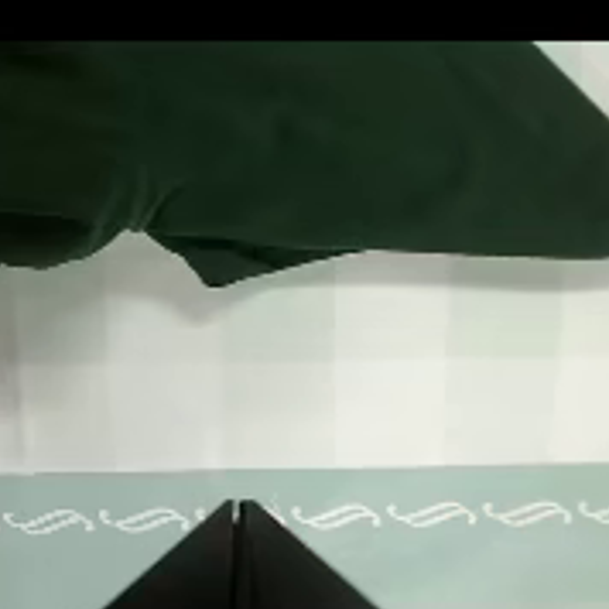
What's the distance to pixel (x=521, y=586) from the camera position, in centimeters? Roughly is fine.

Approximately 32 centimeters.

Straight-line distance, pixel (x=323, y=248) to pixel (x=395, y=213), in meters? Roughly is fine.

Approximately 0.03 meters.

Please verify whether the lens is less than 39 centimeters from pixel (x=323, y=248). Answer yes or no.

Yes

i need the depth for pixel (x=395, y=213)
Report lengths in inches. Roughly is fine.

It's roughly 11 inches from the lens.

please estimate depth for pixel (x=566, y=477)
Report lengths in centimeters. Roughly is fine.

It's roughly 31 centimeters from the lens.

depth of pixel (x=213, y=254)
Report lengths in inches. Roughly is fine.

I'd say 11 inches.

